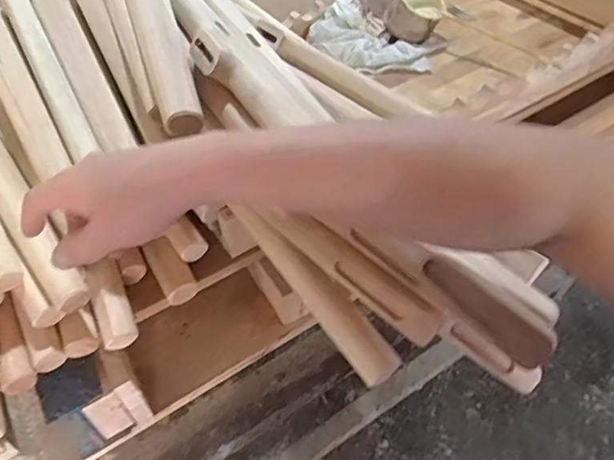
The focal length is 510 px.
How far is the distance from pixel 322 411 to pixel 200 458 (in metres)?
0.763

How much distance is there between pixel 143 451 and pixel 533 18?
89.9 cm

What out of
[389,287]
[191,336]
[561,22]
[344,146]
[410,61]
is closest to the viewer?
[344,146]

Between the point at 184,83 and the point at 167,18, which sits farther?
the point at 167,18

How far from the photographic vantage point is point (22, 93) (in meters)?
0.572

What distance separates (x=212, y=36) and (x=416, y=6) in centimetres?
46.9

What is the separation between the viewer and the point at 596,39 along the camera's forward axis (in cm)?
77.7

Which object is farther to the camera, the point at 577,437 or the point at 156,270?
the point at 577,437

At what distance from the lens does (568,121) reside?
96.0 cm

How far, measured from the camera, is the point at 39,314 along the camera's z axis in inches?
18.70

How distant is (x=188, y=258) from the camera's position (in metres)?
0.566

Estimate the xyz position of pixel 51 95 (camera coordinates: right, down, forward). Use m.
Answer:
(-0.298, -0.157, 0.552)

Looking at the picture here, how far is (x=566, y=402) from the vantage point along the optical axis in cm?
144.4

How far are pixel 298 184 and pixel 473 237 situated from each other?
10.0cm

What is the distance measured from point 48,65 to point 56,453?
1.563ft

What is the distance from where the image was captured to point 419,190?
0.924 ft

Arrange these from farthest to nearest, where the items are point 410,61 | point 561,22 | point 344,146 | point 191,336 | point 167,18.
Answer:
point 561,22
point 410,61
point 191,336
point 167,18
point 344,146

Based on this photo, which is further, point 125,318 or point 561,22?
point 561,22

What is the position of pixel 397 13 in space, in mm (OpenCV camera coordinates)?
(137, -339, 794)

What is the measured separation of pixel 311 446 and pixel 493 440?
476 mm

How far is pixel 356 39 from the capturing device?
808 millimetres

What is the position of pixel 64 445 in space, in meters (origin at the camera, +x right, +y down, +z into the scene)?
(-0.302, 0.267, 0.622)

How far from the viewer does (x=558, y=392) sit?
4.727 feet
